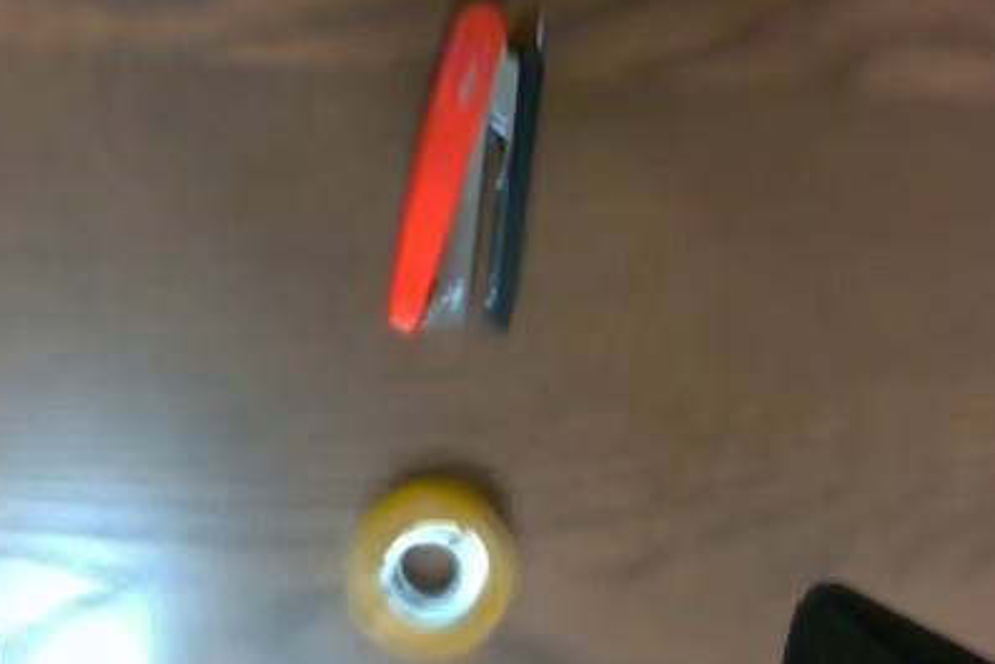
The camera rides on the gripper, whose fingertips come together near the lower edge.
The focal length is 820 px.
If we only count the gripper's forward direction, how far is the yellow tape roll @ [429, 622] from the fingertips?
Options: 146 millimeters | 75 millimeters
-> 146 millimeters
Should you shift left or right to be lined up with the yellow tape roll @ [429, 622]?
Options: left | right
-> right
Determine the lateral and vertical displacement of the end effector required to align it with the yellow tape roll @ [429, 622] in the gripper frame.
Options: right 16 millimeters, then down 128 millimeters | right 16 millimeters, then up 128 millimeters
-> right 16 millimeters, then down 128 millimeters
